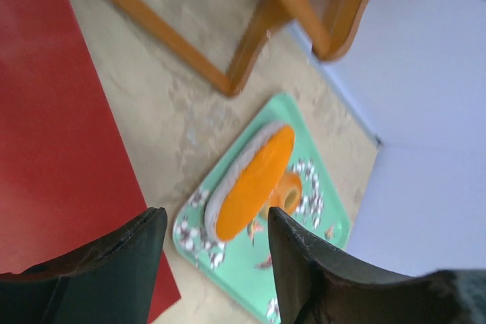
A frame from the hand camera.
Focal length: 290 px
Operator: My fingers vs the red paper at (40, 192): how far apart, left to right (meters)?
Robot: left 0.140 m
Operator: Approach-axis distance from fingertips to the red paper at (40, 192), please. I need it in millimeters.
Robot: 53 mm
